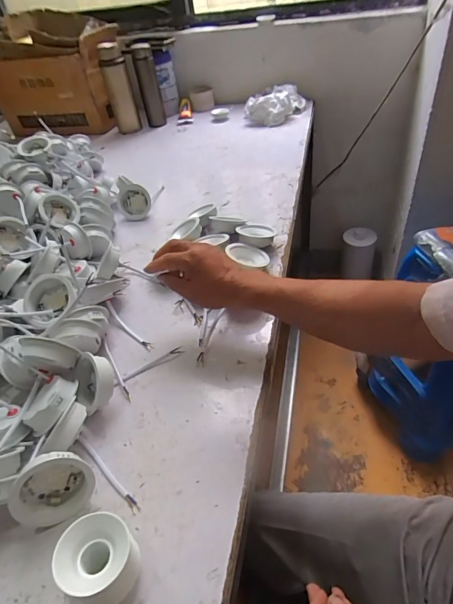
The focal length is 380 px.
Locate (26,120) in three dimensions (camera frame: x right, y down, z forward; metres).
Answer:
(-0.679, -0.617, 1.303)

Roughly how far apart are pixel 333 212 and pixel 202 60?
73.9 cm

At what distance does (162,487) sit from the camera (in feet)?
1.268

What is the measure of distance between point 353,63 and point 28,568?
1.441m

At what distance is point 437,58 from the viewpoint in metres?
0.908

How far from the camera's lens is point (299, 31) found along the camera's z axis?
117.9 cm

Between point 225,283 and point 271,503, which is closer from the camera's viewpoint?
point 225,283

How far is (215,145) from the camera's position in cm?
108.7

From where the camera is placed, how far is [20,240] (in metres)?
0.639

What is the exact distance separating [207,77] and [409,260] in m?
0.947

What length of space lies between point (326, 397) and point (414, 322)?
930 millimetres

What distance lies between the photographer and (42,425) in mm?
420

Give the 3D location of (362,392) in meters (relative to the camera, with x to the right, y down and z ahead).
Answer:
(0.467, 0.308, 1.290)

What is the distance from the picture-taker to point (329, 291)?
42.8 cm

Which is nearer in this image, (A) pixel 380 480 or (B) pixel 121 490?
(B) pixel 121 490

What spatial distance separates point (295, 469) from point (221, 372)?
0.788 meters

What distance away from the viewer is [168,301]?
59.4cm

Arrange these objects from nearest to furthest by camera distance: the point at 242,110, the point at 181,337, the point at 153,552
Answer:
the point at 153,552, the point at 181,337, the point at 242,110

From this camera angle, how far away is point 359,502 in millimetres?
521

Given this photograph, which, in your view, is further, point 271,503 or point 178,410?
point 271,503

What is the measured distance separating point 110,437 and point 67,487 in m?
0.065

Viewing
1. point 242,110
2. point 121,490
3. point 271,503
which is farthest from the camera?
point 242,110

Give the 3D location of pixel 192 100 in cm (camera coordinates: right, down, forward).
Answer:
(-11.9, -72.2, 135.4)
